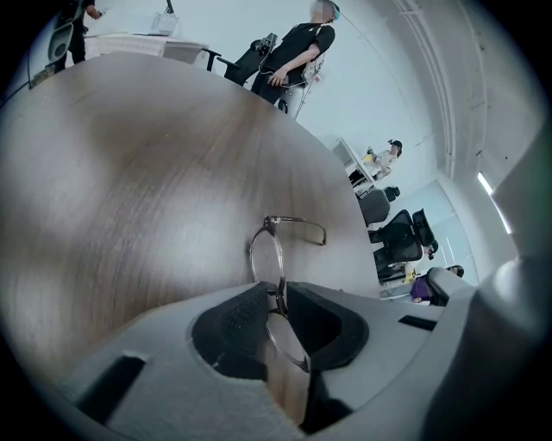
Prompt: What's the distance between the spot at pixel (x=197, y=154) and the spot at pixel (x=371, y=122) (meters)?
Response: about 2.774 m

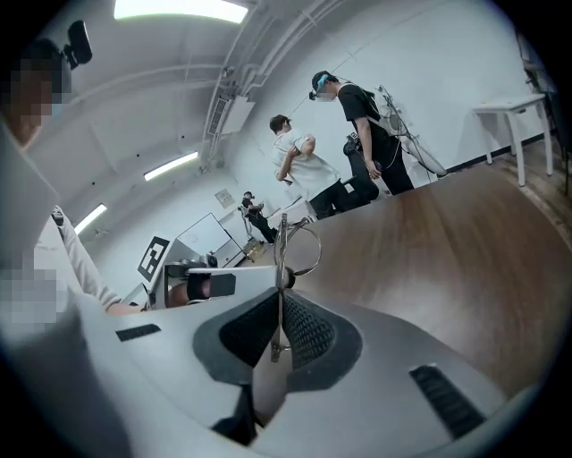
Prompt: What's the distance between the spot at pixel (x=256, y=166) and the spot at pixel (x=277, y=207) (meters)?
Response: about 1.253 m

